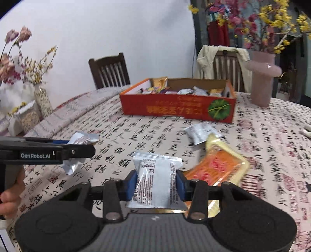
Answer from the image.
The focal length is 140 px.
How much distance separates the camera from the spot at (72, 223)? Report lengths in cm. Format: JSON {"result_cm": 4.5}
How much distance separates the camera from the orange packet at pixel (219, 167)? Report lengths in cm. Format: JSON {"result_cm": 19.6}
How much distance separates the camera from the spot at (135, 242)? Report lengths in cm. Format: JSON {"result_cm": 4.1}
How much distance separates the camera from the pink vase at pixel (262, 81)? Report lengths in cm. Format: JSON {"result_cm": 35.9}
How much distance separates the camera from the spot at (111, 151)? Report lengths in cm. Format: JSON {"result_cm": 29.4}
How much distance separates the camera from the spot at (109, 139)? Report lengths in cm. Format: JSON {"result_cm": 33.1}
